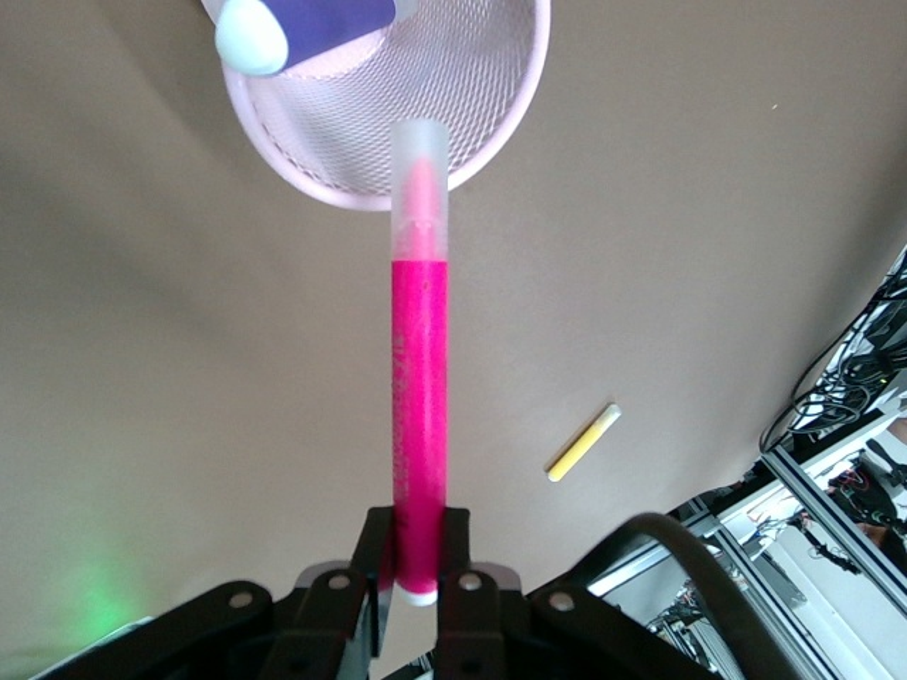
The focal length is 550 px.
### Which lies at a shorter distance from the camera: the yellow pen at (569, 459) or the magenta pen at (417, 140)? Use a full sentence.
Weighing the yellow pen at (569, 459) against the magenta pen at (417, 140) for camera distance, the nearer is the magenta pen.

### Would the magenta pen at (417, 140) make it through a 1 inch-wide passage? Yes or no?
yes

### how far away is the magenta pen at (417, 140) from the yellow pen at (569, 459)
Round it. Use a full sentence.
The distance of the yellow pen at (569, 459) from the magenta pen at (417, 140) is about 0.58 meters.

